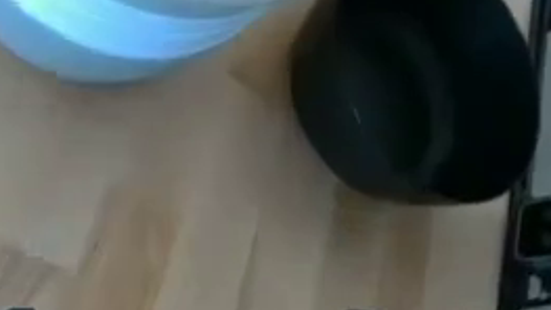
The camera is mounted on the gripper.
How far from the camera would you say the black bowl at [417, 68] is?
49.6 cm

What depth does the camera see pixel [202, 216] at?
36.3 cm

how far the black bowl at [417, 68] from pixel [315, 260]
16.7 cm

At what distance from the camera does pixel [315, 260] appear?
40.2 cm

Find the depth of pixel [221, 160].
38.0 cm

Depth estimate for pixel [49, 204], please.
31.3 cm

